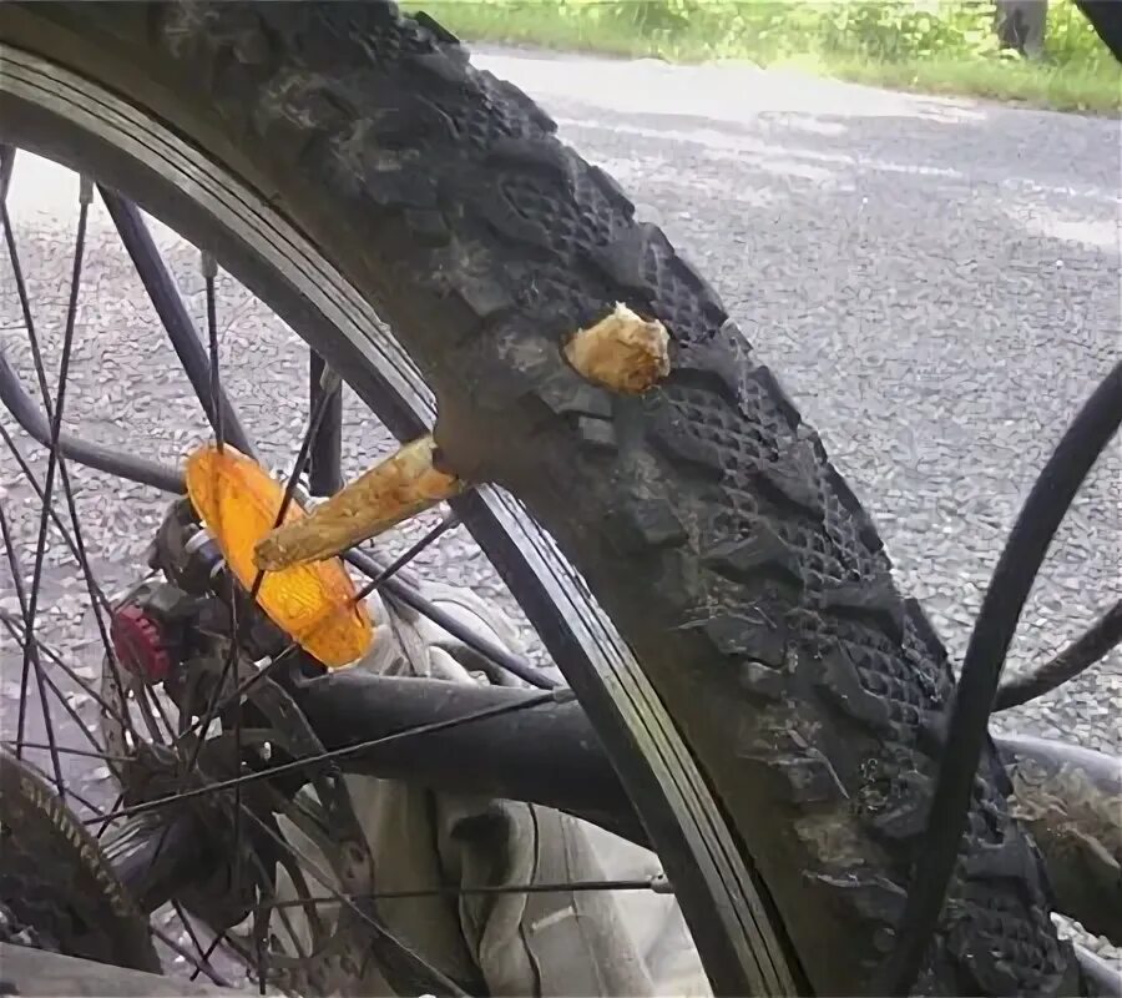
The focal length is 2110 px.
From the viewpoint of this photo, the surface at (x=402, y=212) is fifty-three centimetres away.
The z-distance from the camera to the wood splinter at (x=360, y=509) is fifty-seven centimetres.
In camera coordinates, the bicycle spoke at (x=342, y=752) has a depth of sixty-seven centimetres.
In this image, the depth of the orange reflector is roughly sixty-eight centimetres.
